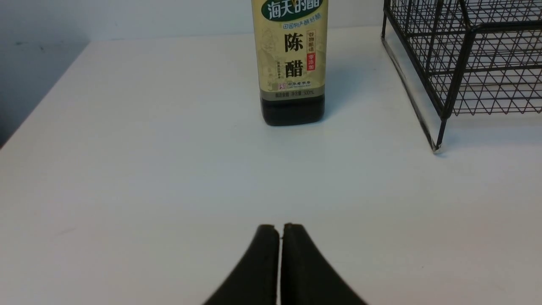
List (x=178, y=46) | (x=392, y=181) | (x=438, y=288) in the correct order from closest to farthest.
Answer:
(x=438, y=288), (x=392, y=181), (x=178, y=46)

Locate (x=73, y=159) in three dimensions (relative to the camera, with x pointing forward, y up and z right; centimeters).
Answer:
(37.0, -0.3, -19.1)

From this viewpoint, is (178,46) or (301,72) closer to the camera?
(301,72)

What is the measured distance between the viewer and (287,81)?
0.36 metres

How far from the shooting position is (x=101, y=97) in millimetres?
455

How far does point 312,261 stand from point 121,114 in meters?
0.39

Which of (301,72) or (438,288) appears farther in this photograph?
(301,72)

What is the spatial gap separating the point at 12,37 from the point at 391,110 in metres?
0.56

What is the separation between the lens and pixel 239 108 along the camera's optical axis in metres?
0.42

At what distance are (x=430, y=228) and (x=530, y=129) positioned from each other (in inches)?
6.82

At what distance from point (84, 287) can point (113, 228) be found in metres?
0.05

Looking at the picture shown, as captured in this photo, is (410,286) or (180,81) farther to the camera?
(180,81)

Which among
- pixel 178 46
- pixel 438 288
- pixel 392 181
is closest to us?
pixel 438 288

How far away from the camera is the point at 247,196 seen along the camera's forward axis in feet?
1.06

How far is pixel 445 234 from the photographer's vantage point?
0.934ft

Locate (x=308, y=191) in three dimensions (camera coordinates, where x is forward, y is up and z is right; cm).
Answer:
(32.4, -2.9, 3.0)

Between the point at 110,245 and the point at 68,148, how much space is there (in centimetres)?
14.5

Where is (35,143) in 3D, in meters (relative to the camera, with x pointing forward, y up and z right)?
(0.392, 0.014, -0.241)

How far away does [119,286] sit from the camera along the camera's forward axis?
0.27 m

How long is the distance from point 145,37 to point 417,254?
49.1 centimetres

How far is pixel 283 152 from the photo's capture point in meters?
0.36

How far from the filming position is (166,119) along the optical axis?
0.41 meters

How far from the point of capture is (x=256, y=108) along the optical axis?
16.61 inches
